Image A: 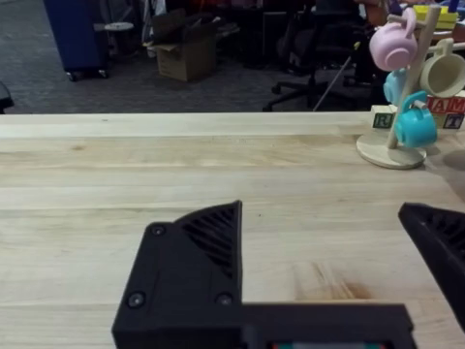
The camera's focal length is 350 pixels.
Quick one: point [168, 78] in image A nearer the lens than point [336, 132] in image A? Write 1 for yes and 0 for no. 0
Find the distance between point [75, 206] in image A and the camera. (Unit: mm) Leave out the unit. 455
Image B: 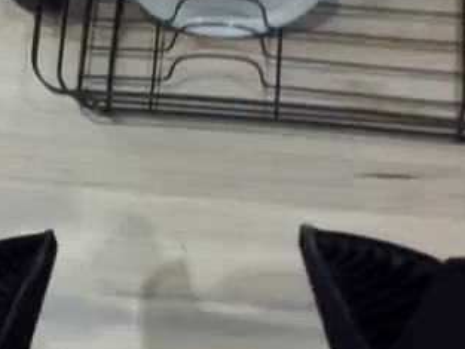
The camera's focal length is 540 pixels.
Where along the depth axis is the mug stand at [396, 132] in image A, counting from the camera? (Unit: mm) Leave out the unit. 527
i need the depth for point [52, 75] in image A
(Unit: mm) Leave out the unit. 3034
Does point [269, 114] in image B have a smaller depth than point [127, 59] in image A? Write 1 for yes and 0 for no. 1
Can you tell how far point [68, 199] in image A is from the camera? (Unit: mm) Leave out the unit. 466
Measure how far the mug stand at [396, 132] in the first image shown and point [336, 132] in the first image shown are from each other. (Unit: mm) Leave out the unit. 102
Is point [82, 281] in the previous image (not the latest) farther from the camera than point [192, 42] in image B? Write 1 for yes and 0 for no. 0
